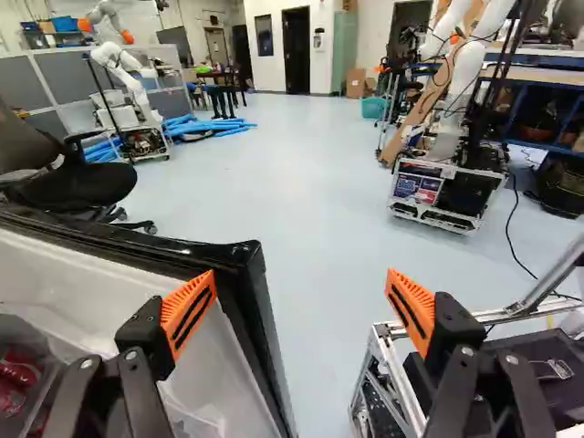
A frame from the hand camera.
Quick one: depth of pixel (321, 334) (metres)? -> 0.929 metres
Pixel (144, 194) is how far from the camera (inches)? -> 78.9 inches
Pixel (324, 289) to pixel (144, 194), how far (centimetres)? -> 191.1 centimetres
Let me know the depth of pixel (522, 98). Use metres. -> 1.656 metres
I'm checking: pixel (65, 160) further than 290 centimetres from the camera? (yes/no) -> no
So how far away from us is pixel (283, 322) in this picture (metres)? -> 0.975 metres
